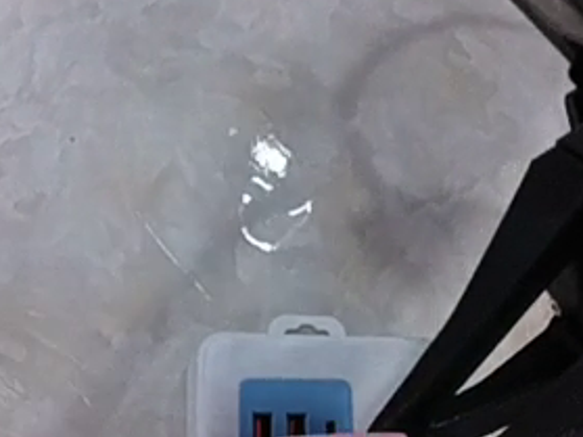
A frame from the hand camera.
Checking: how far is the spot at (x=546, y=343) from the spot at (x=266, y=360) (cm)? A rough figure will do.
8 centimeters or so.
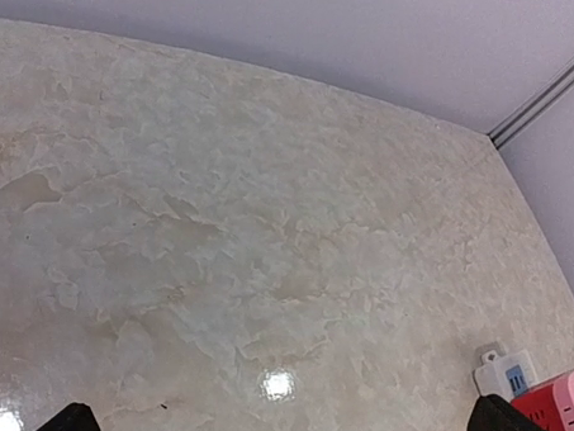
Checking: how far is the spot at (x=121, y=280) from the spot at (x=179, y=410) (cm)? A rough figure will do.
9 centimeters or so.
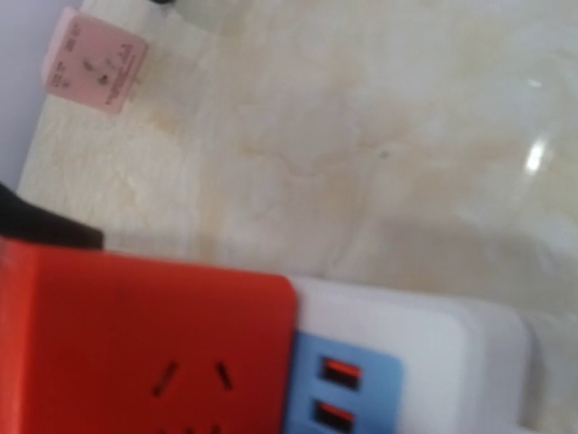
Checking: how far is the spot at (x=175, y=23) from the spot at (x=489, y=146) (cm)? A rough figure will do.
24 centimeters or so.
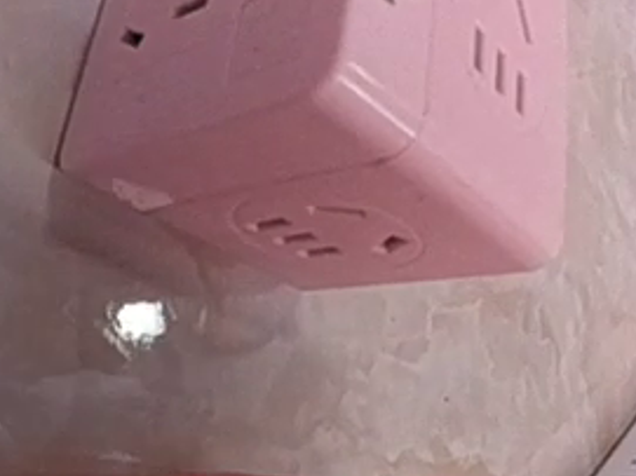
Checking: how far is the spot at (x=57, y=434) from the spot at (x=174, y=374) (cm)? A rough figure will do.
3 centimeters or so.
